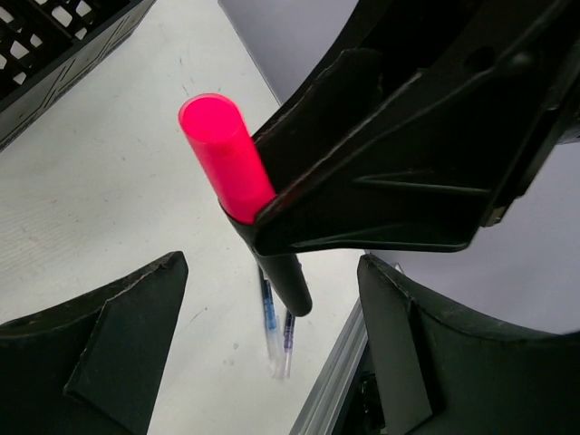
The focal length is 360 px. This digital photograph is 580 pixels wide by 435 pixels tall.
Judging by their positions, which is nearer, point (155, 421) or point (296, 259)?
point (296, 259)

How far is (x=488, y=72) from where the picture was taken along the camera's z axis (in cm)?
9.1

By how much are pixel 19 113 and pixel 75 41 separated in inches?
2.29

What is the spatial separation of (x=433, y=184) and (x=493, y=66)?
3.6cm

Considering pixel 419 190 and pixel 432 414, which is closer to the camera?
pixel 432 414

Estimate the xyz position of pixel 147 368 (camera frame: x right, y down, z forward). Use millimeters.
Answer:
(-42, 46, 110)

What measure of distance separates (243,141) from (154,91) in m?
0.342

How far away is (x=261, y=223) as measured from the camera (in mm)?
104

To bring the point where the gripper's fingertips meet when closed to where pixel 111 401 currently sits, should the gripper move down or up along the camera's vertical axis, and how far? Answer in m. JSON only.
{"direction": "down", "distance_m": 0.028}

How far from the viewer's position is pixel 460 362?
0.198ft

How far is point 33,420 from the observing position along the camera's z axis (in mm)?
66

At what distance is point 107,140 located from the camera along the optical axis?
0.319 metres

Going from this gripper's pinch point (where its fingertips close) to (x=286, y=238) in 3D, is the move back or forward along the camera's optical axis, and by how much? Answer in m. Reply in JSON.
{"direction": "back", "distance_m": 0.041}

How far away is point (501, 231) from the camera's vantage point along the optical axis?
22.75 inches

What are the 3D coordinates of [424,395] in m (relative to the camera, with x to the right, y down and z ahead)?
(0.031, 0.038, 0.076)

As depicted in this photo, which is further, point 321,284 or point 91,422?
point 321,284

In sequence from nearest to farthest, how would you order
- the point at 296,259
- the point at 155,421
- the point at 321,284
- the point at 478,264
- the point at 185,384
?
the point at 296,259 → the point at 155,421 → the point at 185,384 → the point at 321,284 → the point at 478,264

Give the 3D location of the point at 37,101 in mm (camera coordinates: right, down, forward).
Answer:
(-161, -78, 230)

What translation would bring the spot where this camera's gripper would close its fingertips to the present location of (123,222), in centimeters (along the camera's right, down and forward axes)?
(-13.1, -1.5, 15.3)

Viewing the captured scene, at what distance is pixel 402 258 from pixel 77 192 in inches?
22.30

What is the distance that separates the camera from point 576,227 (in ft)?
1.725

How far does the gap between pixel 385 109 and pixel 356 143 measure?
0.014 m

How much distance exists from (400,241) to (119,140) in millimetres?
293

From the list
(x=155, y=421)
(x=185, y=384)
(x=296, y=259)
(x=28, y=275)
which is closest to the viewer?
(x=296, y=259)

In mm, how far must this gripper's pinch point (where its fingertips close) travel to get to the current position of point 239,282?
237

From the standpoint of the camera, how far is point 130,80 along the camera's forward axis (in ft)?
1.194

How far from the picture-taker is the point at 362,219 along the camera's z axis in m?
0.115
